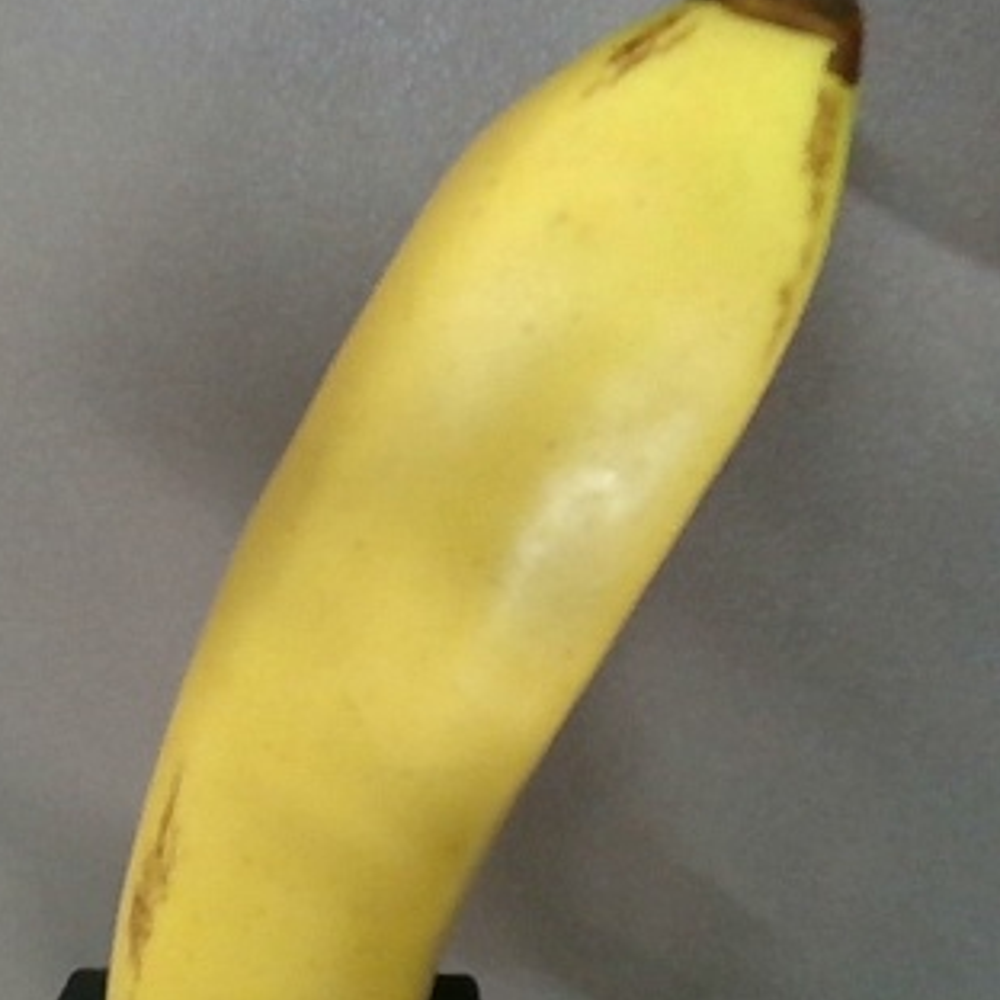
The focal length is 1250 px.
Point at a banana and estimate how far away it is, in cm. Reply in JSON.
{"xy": [546, 379], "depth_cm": 10.0}
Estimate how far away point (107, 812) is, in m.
0.19
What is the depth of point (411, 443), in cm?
10.5
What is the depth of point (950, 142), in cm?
14.3
